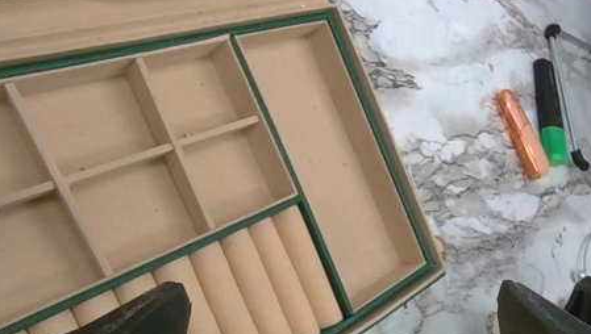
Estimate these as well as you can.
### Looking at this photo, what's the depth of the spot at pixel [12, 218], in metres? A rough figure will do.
Roughly 0.23 metres.

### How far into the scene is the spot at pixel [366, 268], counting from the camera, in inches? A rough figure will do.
Roughly 12 inches.

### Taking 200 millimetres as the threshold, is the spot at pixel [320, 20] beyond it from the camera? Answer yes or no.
Yes.

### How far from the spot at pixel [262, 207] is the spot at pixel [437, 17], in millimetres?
Roughly 273 millimetres.

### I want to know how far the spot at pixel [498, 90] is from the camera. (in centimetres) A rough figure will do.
Roughly 50 centimetres.

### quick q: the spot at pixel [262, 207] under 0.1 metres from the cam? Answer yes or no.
No.

